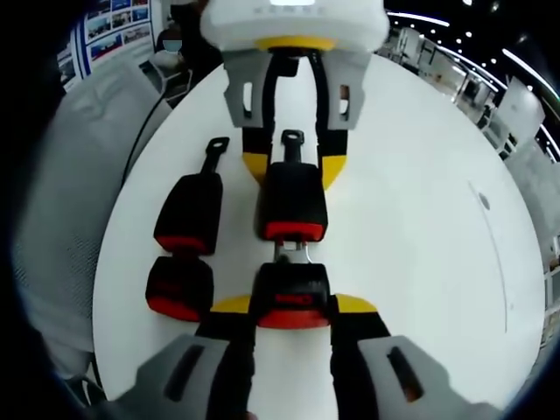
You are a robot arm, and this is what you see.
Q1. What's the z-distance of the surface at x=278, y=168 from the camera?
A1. Approx. 0.16 m

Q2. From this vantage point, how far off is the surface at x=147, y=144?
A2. Approx. 0.23 m

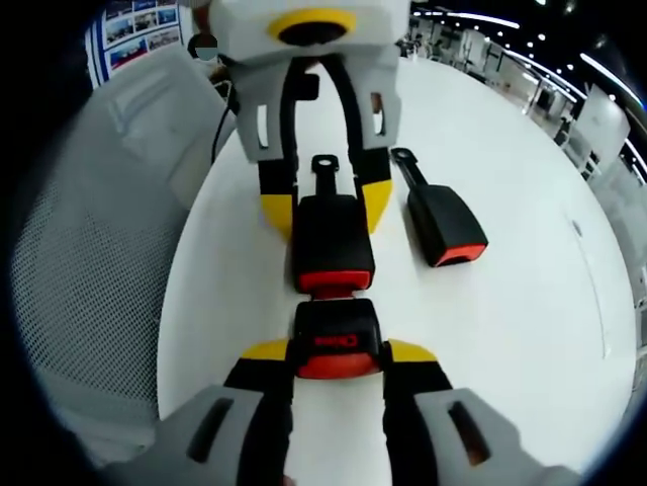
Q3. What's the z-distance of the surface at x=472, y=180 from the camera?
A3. Approx. 0.22 m

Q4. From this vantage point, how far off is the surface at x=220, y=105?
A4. Approx. 0.25 m

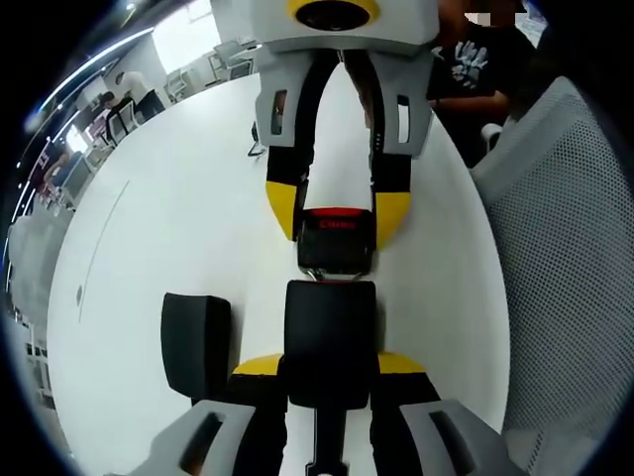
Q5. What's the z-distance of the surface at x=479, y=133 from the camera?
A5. Approx. 0.45 m

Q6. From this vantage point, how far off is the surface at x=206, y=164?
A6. Approx. 0.22 m

